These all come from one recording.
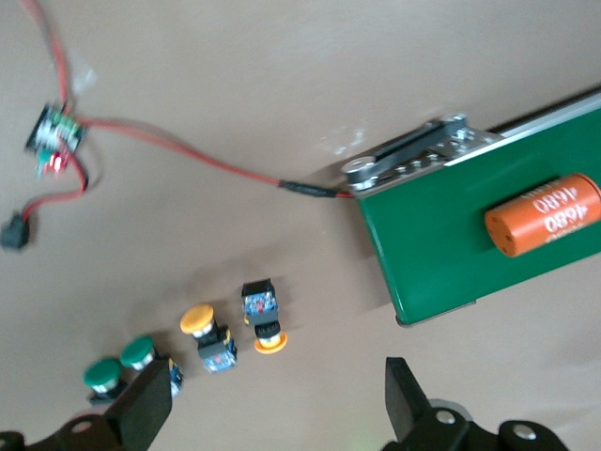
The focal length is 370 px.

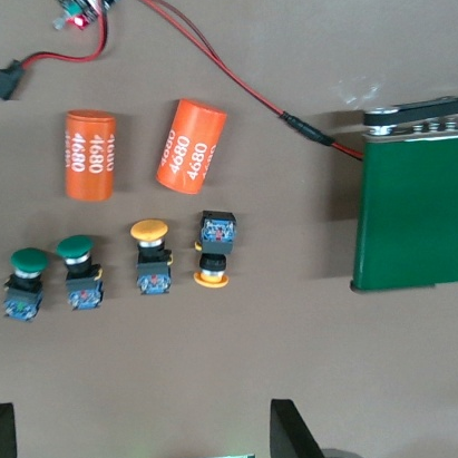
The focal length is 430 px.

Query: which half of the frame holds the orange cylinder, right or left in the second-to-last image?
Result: right
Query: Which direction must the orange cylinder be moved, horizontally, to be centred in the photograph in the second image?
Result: right
